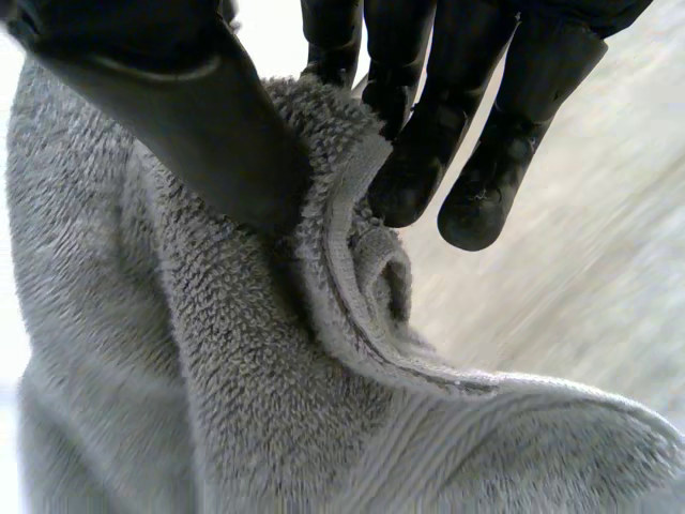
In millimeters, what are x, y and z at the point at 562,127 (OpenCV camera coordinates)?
(341, -191, 638)

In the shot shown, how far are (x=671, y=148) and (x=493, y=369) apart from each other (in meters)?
0.375

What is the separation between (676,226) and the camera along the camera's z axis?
520 mm

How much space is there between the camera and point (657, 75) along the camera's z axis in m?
0.583

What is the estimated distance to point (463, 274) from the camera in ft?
2.118

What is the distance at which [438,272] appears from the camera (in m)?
0.669

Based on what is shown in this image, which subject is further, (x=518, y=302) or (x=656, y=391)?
(x=518, y=302)

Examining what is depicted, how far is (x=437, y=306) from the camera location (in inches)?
25.68

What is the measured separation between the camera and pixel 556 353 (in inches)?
21.49

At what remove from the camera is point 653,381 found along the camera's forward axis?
1.591ft

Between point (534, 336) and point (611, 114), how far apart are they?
0.342 metres

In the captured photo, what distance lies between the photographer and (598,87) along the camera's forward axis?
2.056 ft

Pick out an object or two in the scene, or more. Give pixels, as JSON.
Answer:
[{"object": "towel", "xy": [215, 407]}]

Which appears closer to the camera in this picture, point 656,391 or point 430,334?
point 656,391

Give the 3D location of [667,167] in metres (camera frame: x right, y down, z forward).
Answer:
(0.428, -0.112, 0.544)

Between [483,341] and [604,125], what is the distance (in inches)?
14.04

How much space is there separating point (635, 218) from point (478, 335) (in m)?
0.255
